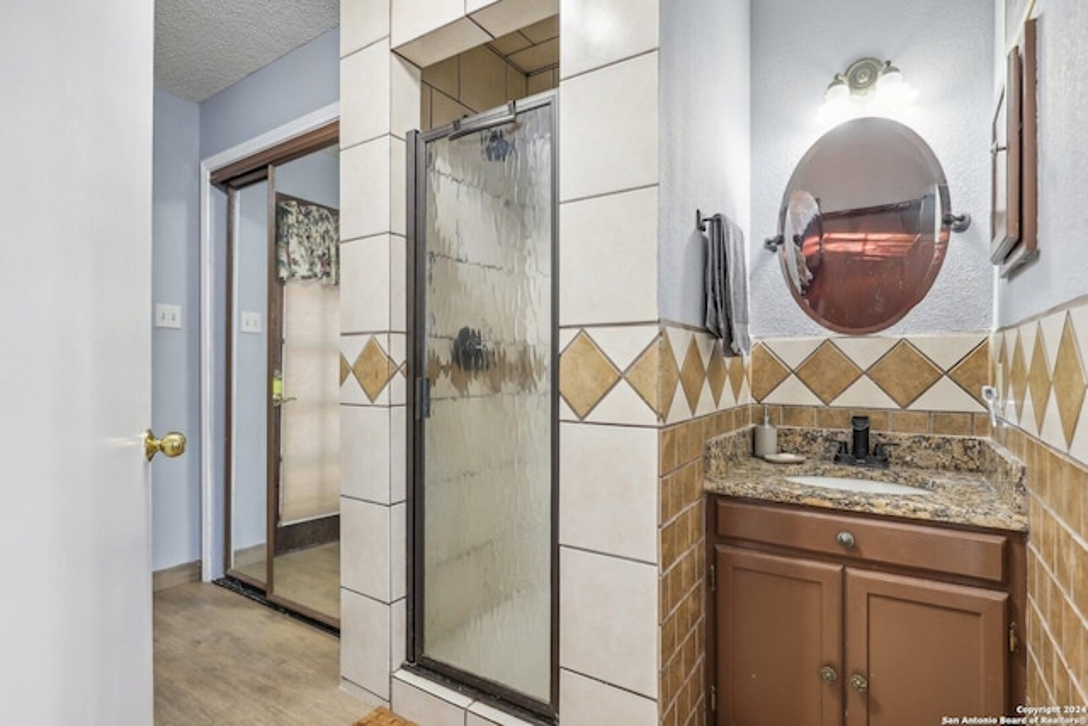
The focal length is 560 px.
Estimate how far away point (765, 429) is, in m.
2.021
